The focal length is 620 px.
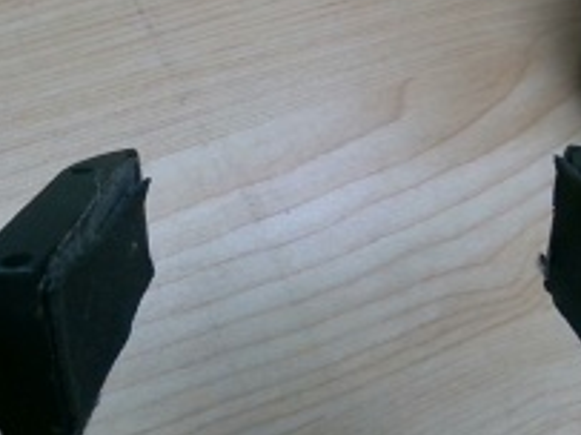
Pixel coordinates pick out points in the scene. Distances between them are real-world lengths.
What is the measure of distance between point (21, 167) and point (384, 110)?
111mm

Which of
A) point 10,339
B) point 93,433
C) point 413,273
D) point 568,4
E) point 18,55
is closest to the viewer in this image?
point 10,339

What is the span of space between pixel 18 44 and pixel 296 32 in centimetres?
9.0

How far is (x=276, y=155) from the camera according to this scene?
0.614ft

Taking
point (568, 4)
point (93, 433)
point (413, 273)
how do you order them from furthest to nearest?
point (568, 4)
point (413, 273)
point (93, 433)

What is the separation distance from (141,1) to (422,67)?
9.9 cm

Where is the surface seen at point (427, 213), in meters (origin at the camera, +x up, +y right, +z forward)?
(0.001, 0.040, 0.181)

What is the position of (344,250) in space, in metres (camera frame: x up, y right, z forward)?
(-0.009, 0.015, 0.173)

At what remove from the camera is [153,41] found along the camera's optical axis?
8.08 inches

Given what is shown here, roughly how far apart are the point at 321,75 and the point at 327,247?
0.205ft

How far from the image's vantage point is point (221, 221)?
0.575 feet

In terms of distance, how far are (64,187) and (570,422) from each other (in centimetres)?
13.3

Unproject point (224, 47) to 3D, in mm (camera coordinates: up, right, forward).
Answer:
(57, -22, 207)

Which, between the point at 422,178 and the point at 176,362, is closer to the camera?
the point at 176,362

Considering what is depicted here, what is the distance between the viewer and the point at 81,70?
19.7cm

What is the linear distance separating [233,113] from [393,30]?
6.7 centimetres

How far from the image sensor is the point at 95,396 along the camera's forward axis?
0.284 feet

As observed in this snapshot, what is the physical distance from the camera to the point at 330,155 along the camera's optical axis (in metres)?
0.188

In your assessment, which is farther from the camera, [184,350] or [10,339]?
[184,350]

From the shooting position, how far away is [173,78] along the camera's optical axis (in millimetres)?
198

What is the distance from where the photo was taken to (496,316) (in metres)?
0.167

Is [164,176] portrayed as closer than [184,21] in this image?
Yes

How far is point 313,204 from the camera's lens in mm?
180
